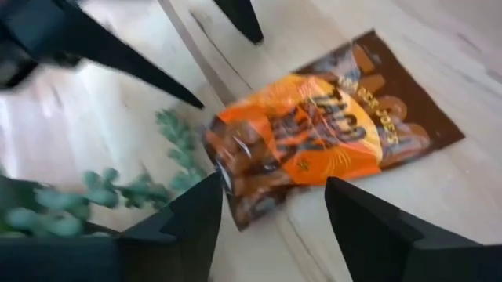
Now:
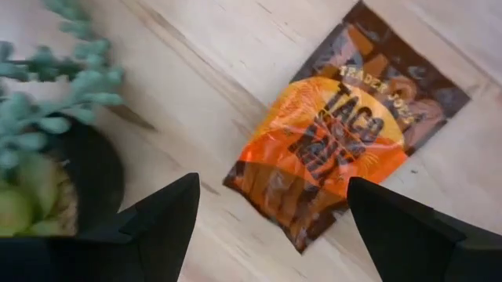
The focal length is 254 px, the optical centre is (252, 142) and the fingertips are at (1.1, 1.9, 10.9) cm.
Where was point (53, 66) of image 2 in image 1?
[146, 194]
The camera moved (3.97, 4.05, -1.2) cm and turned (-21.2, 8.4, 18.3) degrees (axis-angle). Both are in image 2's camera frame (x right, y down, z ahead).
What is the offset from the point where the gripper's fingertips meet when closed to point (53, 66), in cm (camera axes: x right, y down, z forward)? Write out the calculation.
Match in image 1: (146, 194)
Lens distortion: small
Corrected for the turn = (146, 194) rotated by (21.2, -8.4, -18.3) degrees = (112, 139)
Shift in y = 139 - 66 = 73 px
Pixels from centre = 139 - 142 = -3 px
Depth = (focal length * move down - pixels from centre * move ahead) / shift = (254 * 4.05 - (-3) * (-1.2)) / 73 = (1028.7 - 3.6) / 73 = 1025.1 / 73 = 14.0 cm
Right of the camera ≈ -11.1 cm
Down from the camera ≈ -4.3 cm
From the fingertips = (right, down, depth) - fingertips = (-11.1, -4.3, 14.0) - (1.1, 1.9, 10.9) = (-12.2, -6.2, 3.1) cm
Would closing now pinch that exact spot? no
